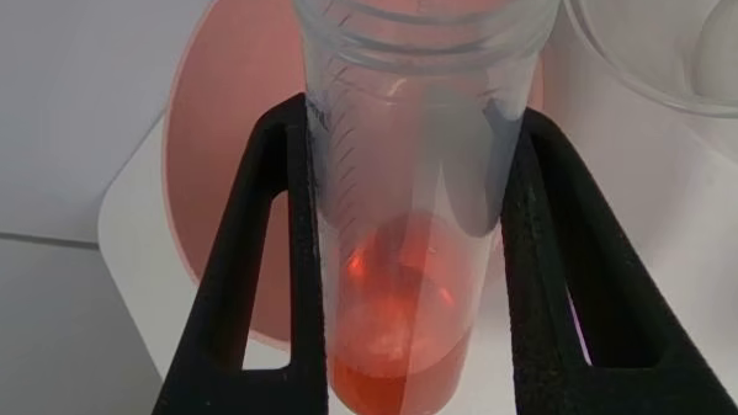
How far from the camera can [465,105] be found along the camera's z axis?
0.101 m

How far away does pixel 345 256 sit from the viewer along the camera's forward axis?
4.90 inches

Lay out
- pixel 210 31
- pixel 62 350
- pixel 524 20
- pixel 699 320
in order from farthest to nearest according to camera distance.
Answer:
pixel 62 350 > pixel 210 31 > pixel 699 320 > pixel 524 20

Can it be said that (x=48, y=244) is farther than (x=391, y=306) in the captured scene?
Yes

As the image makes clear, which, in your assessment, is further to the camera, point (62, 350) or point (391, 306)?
point (62, 350)

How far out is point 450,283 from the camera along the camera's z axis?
127 mm

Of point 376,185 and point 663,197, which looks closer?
point 376,185

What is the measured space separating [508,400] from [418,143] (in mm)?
209

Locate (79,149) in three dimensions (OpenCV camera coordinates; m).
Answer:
(-0.145, -0.029, 0.391)

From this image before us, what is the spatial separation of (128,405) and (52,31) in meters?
0.370

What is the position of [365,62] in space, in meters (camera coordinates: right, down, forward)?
(0.000, -0.018, 0.096)

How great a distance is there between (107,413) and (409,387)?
52.2 cm

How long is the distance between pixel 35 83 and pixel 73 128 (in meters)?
0.038

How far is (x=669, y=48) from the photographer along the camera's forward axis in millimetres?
256

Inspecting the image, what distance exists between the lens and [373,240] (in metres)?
0.119

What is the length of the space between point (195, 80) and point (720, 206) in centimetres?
19.0

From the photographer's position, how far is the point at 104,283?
48.3 cm

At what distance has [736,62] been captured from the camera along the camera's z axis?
25.9 cm

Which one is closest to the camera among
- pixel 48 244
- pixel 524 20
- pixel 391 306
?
pixel 524 20

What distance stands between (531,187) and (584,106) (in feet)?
0.636

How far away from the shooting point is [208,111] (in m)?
0.306

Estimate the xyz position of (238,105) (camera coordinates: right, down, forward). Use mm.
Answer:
(-52, -41, 313)

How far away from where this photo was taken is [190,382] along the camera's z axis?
8.0 cm
